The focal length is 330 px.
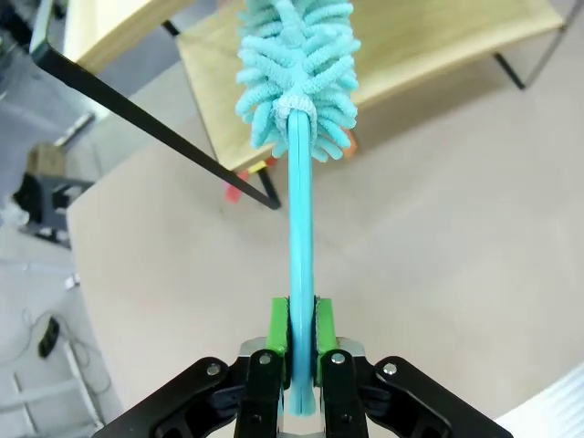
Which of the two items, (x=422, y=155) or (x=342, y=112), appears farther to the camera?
(x=422, y=155)

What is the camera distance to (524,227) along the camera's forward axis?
0.355 meters

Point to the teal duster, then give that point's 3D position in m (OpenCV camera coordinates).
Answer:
(300, 210), at (0.002, -0.006, 0.134)

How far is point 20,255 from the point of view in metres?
1.778

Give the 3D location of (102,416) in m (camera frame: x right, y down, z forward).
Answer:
(-1.101, 1.091, 1.430)

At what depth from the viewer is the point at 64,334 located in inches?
62.03

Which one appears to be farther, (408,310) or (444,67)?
(408,310)

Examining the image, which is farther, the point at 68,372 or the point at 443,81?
the point at 68,372

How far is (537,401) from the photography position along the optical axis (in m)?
0.422

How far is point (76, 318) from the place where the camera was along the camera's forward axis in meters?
1.562

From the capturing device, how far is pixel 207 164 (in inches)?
9.64

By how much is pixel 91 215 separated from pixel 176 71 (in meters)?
1.477

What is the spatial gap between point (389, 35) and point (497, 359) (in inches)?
15.48

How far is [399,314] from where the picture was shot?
0.382 m

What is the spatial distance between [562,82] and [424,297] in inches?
15.86

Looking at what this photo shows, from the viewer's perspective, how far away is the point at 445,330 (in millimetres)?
365

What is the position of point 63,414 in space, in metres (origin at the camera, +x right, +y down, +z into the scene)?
(-1.466, 1.196, 1.459)

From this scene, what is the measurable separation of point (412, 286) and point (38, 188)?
168.2 centimetres
